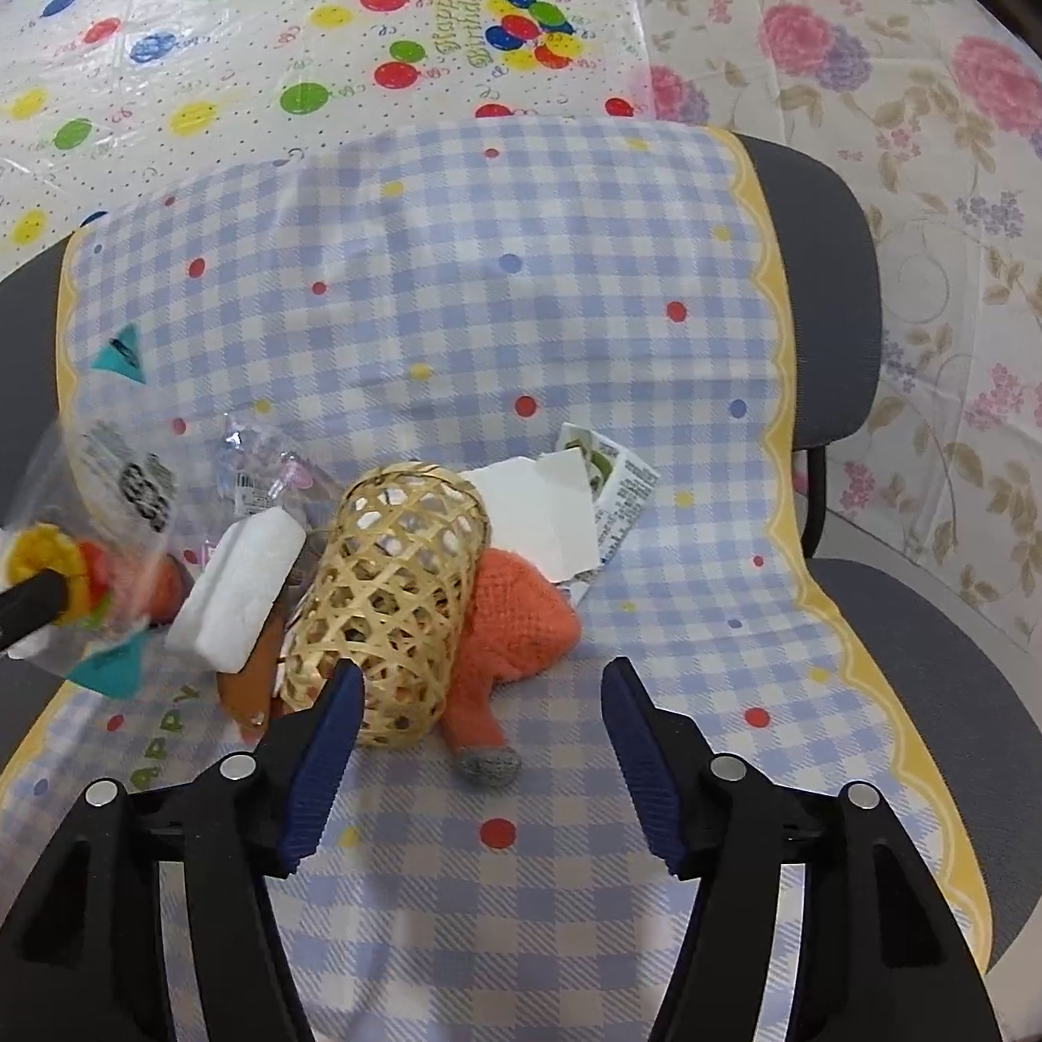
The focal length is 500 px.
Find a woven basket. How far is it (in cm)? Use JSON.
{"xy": [387, 599], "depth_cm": 20.5}
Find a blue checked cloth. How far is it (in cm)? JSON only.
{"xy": [490, 262], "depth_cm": 28.5}
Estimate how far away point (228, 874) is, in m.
0.05
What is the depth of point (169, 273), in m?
0.26
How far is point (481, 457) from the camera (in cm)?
33.9
